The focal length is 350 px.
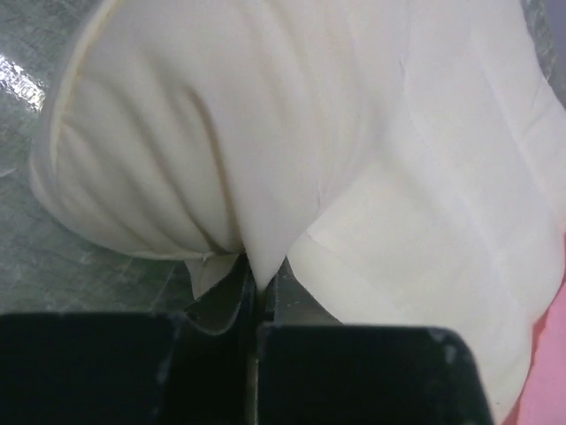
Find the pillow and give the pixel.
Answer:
(265, 133)

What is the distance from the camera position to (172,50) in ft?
0.348

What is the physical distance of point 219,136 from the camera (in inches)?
4.42

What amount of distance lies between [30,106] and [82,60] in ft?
0.208

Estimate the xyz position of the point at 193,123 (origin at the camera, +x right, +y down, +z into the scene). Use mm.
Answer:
(-28, -29, 110)

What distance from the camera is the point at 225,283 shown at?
0.331 ft

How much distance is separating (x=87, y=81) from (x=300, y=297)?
9.1 centimetres

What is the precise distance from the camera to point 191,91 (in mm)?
108

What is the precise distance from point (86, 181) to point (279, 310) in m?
0.077

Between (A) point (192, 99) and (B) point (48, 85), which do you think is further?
(B) point (48, 85)

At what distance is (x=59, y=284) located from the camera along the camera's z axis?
0.523ft

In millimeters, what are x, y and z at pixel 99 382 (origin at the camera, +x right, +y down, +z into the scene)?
(-16, 15, 30)

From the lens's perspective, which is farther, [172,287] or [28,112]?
[172,287]

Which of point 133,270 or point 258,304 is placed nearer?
point 258,304

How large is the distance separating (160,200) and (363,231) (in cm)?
12.5

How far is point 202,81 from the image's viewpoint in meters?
0.109

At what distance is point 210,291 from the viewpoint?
3.75 inches

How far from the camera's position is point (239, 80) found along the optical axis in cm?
11.4
